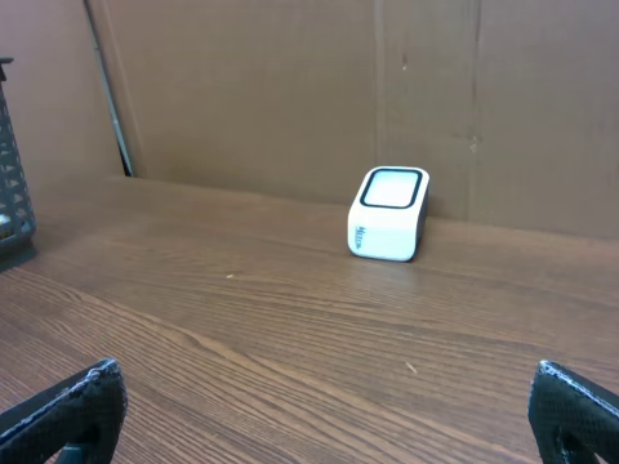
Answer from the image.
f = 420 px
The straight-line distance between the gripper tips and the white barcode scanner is 43.7 cm.
